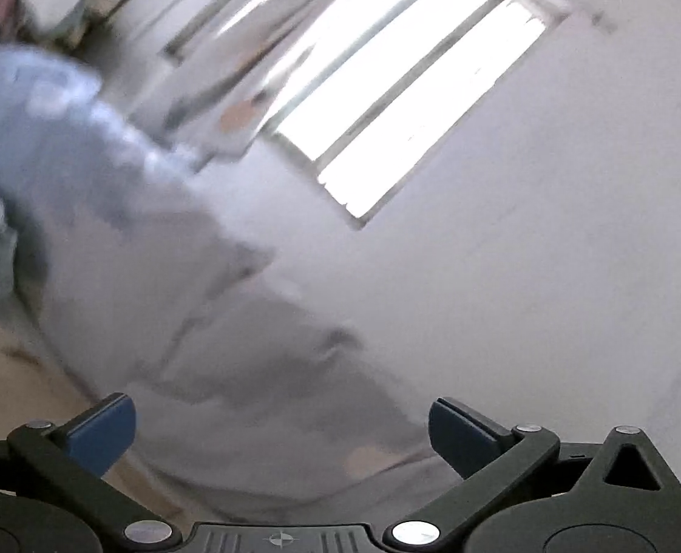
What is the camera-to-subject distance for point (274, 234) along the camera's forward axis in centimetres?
137.8

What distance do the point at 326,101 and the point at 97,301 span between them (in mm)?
1081

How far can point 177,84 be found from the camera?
4.161 feet

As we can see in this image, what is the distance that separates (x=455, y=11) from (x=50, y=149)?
1.423m

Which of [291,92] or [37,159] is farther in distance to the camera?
[291,92]

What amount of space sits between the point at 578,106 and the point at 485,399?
3.414ft

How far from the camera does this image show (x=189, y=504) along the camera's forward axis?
0.568 m

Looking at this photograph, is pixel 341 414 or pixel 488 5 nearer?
pixel 341 414

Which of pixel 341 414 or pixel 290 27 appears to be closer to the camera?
pixel 341 414

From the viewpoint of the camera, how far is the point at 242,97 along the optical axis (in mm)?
1283

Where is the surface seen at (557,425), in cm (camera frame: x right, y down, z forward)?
(74.4, 48.5, 136.1)

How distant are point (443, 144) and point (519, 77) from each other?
394mm

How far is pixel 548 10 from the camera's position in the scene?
1380 mm

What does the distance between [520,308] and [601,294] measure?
31.6 cm

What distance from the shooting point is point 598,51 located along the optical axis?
136.4cm

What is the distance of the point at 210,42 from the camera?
128.0cm

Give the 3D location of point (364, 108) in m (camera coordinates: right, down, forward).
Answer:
(0.090, -0.554, 1.449)

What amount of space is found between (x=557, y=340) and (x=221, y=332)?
3.694ft

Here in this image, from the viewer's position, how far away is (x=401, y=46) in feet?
4.734

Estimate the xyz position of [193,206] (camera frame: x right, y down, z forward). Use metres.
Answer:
(-0.252, -0.123, 0.759)

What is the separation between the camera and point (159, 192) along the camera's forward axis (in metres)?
0.735
